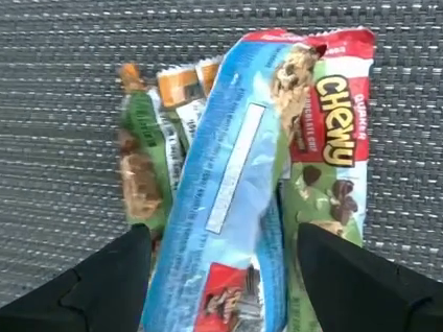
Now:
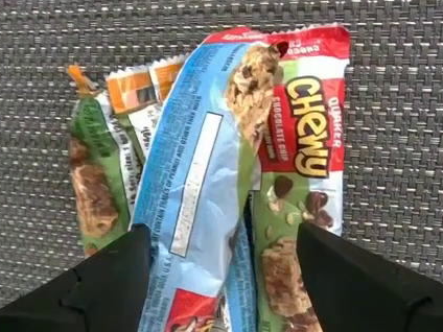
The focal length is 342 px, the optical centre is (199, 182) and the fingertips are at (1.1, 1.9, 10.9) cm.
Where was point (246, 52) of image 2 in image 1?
[289, 52]
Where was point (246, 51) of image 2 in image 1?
[289, 51]
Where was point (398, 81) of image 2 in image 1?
[423, 81]
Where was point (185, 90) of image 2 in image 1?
[227, 83]
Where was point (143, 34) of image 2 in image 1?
[186, 35]
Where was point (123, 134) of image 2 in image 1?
[170, 126]
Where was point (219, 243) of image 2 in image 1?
[256, 223]
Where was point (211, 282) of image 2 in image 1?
[242, 256]
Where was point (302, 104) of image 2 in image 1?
[330, 101]
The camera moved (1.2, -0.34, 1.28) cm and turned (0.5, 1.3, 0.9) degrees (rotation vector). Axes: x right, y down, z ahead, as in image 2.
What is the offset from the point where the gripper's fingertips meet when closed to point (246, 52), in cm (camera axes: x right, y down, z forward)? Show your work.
Match in image 1: (289, 52)
Lens distortion: small
With the camera's turn undone = (289, 52) rotated by (-0.5, -1.3, -0.9) degrees = (278, 55)
Parallax in x = 278 − 246 = 32 px
Pixels from centre = 278 − 199 = 79 px
Depth = (focal length × move right − pixels from centre × move ahead) / parallax = (342 × 1.2 − 79 × 1.28) / 32 = (410.4 − 101.12) / 32 = 309.28 / 32 = 9.7 cm
Right of the camera = (x − centre x) × depth / focal length = (246 − 199) × 9.7 / 342 = 1.3 cm
Down from the camera = (y − centre y) × depth / focal length = (52 − 182) × 9.7 / 342 = -3.7 cm
From the fingertips = (right, down, depth) − fingertips = (1.3, -3.7, 9.7) − (1.1, 1.9, 10.9) = (0.2, -5.6, -1.2) cm
Between the fingers? no
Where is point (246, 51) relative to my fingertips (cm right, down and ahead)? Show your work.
Match in image 1: (289, 51)
Lens distortion: small
With the camera's turn undone = (289, 51) rotated by (-0.5, -1.3, -0.9) degrees = (278, 54)
Parallax in x = 278 − 246 = 32 px
Pixels from centre = 278 − 199 = 79 px
Depth = (focal length × move right − pixels from centre × move ahead) / parallax = (342 × 1.2 − 79 × 1.28) / 32 = (410.4 − 101.12) / 32 = 309.28 / 32 = 9.7 cm
Right of the camera = (x − centre x) × depth / focal length = (246 − 199) × 9.7 / 342 = 1.3 cm
Down from the camera = (y − centre y) × depth / focal length = (51 − 182) × 9.7 / 342 = -3.7 cm
From the fingertips = (right, down, depth) − fingertips = (1.3, -3.7, 9.7) − (1.1, 1.9, 10.9) = (0.2, -5.6, -1.2) cm
Between the fingers? no
